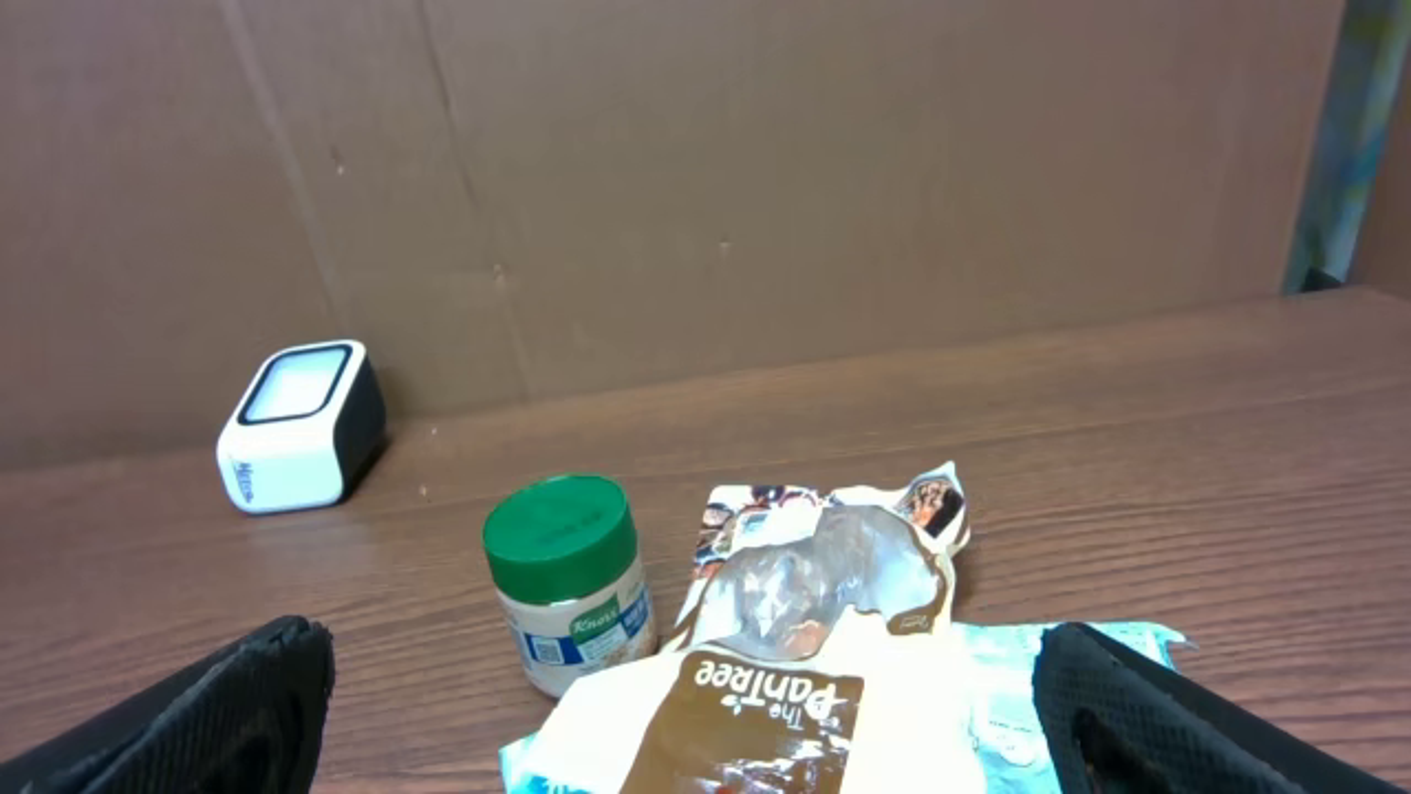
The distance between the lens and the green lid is 30.3 cm.
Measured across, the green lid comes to 6.2 cm.
